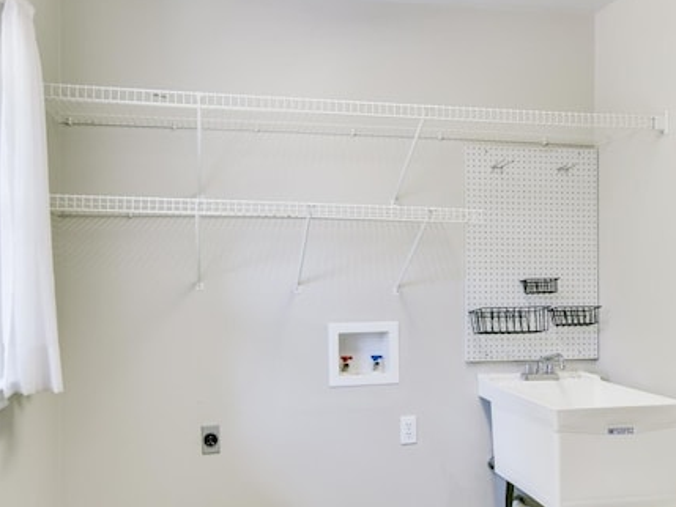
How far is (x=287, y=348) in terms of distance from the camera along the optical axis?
2182 mm

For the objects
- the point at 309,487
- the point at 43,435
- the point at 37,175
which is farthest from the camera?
the point at 309,487

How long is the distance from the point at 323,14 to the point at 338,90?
0.31m

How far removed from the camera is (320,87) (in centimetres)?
226

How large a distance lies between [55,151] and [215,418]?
46.3 inches

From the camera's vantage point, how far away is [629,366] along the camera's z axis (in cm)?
223

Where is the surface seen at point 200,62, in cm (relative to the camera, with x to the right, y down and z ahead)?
(-54, -75, 218)

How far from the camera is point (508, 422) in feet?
6.79

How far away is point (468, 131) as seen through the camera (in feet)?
7.74

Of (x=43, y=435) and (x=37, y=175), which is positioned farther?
(x=43, y=435)

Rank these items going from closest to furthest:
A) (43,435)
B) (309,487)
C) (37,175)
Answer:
(37,175), (43,435), (309,487)

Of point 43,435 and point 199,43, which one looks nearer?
point 43,435

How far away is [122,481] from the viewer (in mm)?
2036

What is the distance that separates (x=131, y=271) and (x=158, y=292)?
13 centimetres

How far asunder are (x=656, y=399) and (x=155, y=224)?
196 cm

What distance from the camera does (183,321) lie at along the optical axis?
2110 millimetres

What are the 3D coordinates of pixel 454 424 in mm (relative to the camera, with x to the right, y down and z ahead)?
(490, 723, 2284)

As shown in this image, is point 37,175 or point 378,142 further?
point 378,142

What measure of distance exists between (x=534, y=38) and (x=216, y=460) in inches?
87.5

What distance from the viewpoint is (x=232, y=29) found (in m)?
2.21

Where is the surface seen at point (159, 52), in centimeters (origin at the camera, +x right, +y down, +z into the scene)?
(-70, -78, 215)

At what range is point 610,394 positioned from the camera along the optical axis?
214cm

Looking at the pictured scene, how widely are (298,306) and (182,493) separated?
86cm
